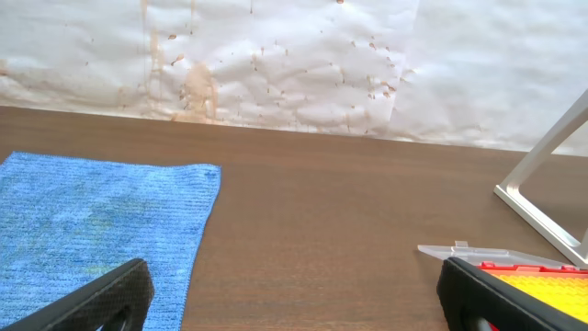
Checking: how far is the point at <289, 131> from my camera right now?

621 millimeters

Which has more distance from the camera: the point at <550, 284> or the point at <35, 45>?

The point at <35, 45>

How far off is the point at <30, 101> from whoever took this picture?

568 millimeters

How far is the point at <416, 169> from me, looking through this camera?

540 millimeters

